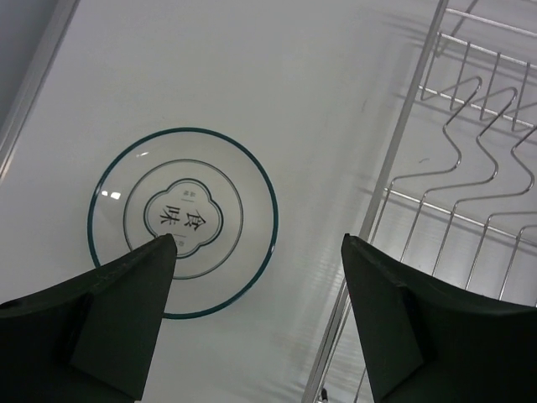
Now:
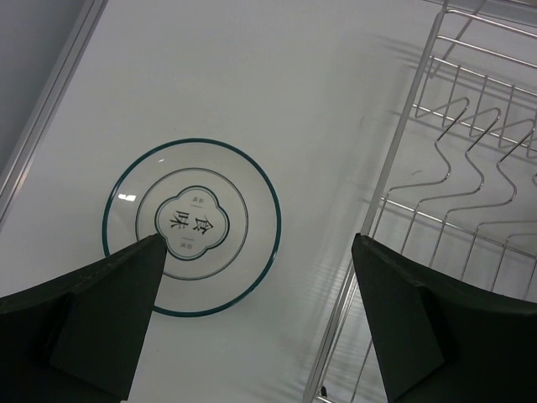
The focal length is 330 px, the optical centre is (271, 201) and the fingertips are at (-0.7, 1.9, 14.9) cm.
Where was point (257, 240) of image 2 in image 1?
[252, 236]
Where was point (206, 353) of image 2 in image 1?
[201, 355]
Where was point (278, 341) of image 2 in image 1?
[276, 342]
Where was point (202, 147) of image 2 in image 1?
[193, 137]
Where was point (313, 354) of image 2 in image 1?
[313, 355]
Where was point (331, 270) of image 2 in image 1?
[331, 266]
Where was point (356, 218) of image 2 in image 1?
[357, 211]
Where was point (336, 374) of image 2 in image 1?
[337, 376]
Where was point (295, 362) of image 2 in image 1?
[294, 364]
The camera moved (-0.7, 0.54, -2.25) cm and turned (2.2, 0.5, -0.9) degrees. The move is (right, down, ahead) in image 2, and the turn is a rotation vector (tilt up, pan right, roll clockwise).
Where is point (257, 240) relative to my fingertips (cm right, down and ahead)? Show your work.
Same point in image 1: (252, 236)
Lens distortion: small
Without the rotation = (252, 236) rotated by (-2.2, -0.5, 0.9) degrees = (248, 249)
Parallax in x = 248 − 257 = -9 px, too small to triangulate
Depth by eye ≈ 34.2 cm
Right of the camera = (x − centre x) × depth / focal length = (257 − 271) × 34.2 / 330 = -1.5 cm
Down from the camera = (y − centre y) × depth / focal length = (240 − 201) × 34.2 / 330 = 4.0 cm
From the fingertips = (right, down, depth) − fingertips = (-1.5, 4.0, 34.2) − (-0.7, 1.9, 14.9) = (-0.8, 2.1, 19.3) cm
Between the fingers? no
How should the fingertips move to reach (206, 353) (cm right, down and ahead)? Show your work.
Same point in image 1: (201, 355)
Lens distortion: small
Without the rotation = (201, 355) rotated by (-2.2, -0.5, 0.9) degrees = (194, 370)
Parallax in y = 370 − 353 = 17 px
Pixels from centre = 370 − 201 = 169 px
Depth = (focal length × move down − pixels from centre × move ahead) / parallax = (330 × 0.54 − 169 × (-2.25)) / 17 = (178.2 − (-380.25)) / 17 = 558.45 / 17 = 32.9 cm
Right of the camera = (x − centre x) × depth / focal length = (206 − 271) × 32.9 / 330 = -6.5 cm
Down from the camera = (y − centre y) × depth / focal length = (353 − 201) × 32.9 / 330 = 15.2 cm
From the fingertips = (right, down, depth) − fingertips = (-6.5, 15.2, 32.9) − (-0.7, 1.9, 14.9) = (-5.8, 13.3, 18.0) cm
Between the fingers? no
